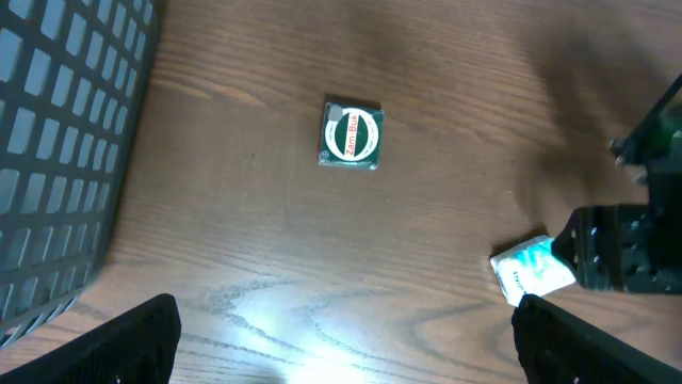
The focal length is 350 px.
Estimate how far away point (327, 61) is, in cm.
39.0
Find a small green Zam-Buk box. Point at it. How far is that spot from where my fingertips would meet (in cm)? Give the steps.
Where the fingertips would meet: at (340, 315), depth ~ 9.5 cm
Small green Zam-Buk box: at (354, 123), depth ~ 36.3 cm
Forward = object depth - fingertip depth = 36.3 - 9.5 = 26.8 cm
Right of the fingertips ~ 1.2 cm
Down from the fingertips ~ -10.7 cm
Distance = sqrt(forward**2 + right**2 + down**2) = sqrt(26.8**2 + 1.2**2 + (-10.7)**2) = 28.9 cm
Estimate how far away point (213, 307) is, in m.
0.360
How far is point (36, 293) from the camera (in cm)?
24.6
